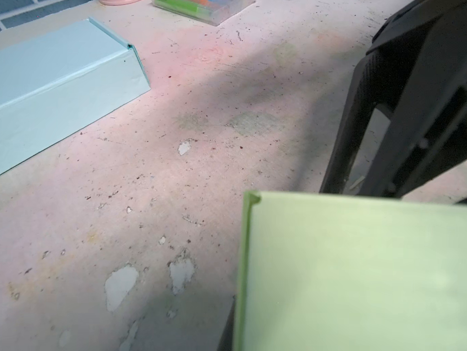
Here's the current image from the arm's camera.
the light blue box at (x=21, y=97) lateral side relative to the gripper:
left
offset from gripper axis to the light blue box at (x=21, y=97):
left by 176 millimeters, then up by 54 millimeters
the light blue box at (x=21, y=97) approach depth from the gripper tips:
120 millimeters
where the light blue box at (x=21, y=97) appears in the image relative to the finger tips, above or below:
above
